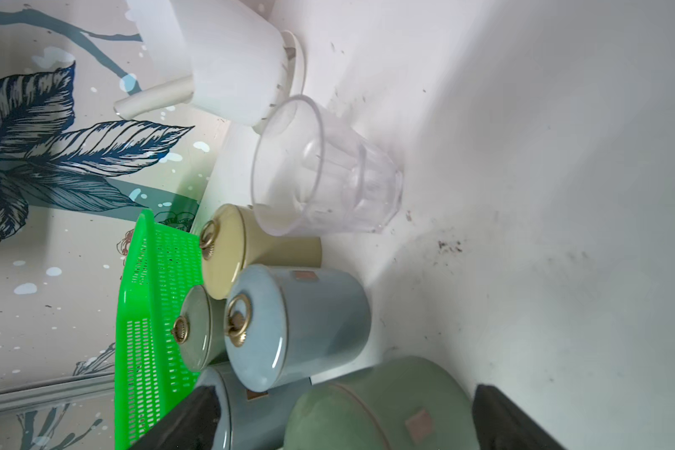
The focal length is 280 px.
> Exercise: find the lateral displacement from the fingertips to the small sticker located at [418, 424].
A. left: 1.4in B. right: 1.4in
B
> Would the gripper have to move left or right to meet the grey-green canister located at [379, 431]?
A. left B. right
B
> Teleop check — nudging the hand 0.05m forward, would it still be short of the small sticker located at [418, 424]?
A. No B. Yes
A
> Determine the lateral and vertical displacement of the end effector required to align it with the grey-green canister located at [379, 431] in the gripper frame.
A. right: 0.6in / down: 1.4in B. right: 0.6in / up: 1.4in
A
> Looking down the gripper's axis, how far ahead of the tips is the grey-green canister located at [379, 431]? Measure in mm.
11mm
